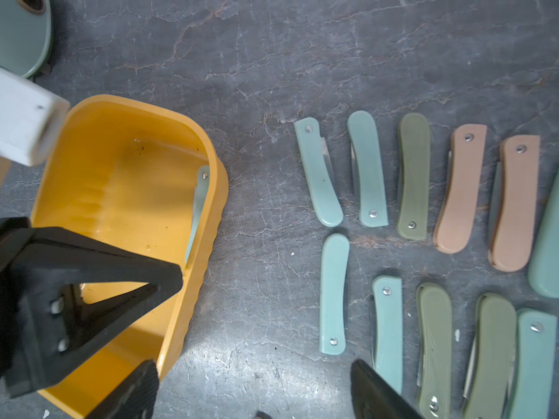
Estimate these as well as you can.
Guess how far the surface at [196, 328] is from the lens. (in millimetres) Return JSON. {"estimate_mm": 240}
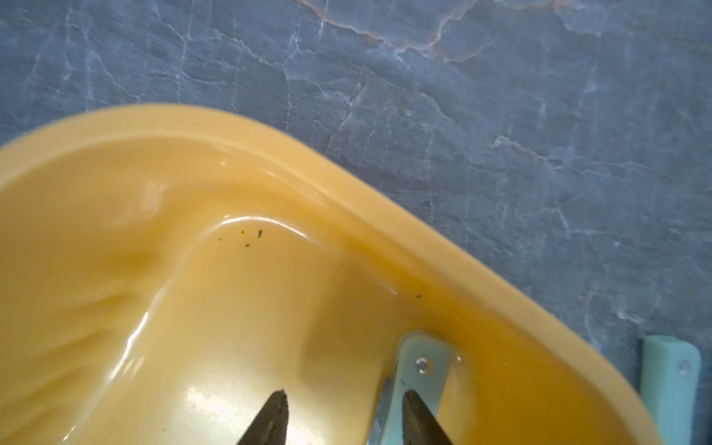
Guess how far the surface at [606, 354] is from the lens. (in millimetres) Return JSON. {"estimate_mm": 138}
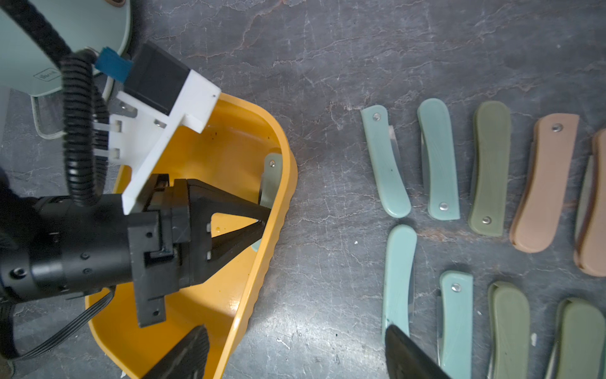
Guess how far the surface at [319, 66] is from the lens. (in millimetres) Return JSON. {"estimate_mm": 231}
